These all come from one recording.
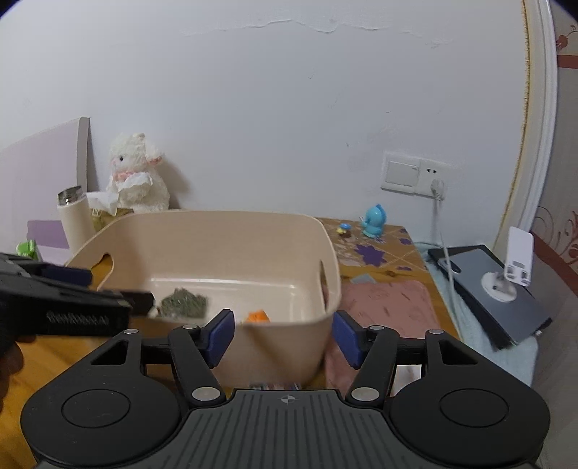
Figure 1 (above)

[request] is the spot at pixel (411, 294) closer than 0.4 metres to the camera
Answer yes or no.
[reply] Yes
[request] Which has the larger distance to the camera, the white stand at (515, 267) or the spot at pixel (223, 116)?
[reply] The spot at pixel (223, 116)
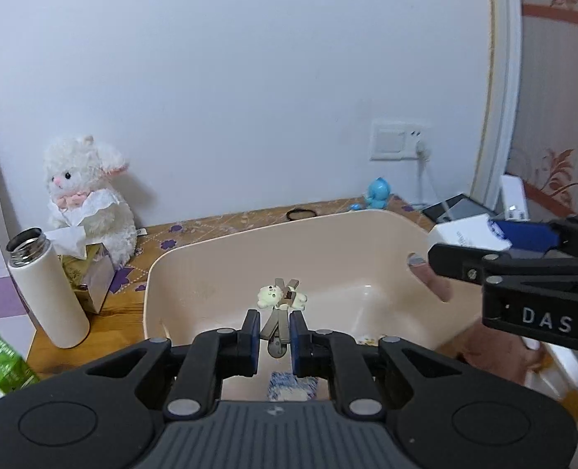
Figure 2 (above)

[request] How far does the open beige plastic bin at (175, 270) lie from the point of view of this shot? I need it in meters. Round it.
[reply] 0.31 metres
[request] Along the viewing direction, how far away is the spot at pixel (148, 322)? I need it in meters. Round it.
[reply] 0.22 metres
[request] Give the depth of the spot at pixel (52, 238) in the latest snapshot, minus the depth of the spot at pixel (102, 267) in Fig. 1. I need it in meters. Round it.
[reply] -0.10 metres
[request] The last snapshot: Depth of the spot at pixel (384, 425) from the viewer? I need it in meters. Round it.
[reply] 0.05 metres
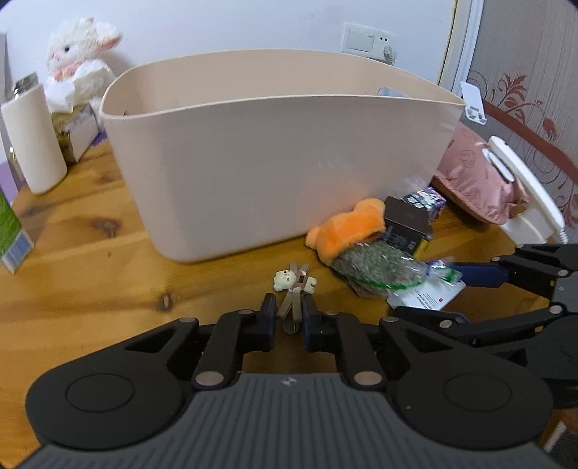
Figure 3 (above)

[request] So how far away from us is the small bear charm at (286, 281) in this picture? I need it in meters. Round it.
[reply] 0.16 metres
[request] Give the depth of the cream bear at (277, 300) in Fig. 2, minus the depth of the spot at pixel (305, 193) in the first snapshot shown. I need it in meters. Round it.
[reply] -0.47 metres
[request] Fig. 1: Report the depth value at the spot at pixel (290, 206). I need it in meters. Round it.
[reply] 0.65 metres
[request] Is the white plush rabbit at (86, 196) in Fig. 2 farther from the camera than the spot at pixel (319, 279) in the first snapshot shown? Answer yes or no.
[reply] Yes
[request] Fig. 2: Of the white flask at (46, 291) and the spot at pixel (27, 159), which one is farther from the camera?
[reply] The spot at pixel (27, 159)
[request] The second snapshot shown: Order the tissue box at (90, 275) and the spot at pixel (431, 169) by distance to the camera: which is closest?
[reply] The tissue box at (90, 275)
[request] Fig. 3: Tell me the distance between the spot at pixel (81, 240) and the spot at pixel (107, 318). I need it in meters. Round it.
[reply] 0.10 metres
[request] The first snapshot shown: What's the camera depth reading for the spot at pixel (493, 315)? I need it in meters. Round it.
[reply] 0.41 metres
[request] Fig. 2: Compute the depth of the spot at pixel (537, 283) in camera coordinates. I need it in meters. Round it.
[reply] 0.09 metres
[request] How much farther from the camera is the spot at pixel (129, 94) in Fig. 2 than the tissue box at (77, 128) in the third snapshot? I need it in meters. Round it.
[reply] 0.17 metres
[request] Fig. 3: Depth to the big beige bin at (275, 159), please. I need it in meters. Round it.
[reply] 0.14 metres
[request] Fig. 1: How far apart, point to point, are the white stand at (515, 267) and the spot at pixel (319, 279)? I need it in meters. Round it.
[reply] 0.42 metres
